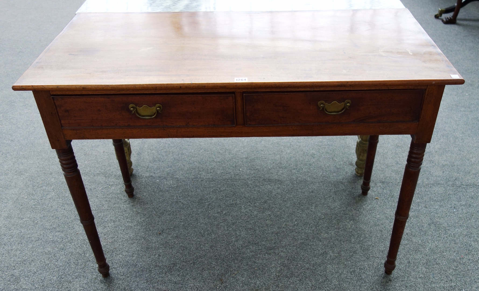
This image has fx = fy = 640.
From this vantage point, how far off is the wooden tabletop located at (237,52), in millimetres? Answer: 1617 millimetres
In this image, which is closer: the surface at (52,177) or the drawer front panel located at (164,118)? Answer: the drawer front panel located at (164,118)
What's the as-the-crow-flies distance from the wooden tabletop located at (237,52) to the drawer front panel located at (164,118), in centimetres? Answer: 25.3 centimetres
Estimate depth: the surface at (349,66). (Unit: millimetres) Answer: 1537 millimetres
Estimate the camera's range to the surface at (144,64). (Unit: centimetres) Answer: 157.1 centimetres
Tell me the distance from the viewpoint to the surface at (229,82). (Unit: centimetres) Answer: 148.5 centimetres
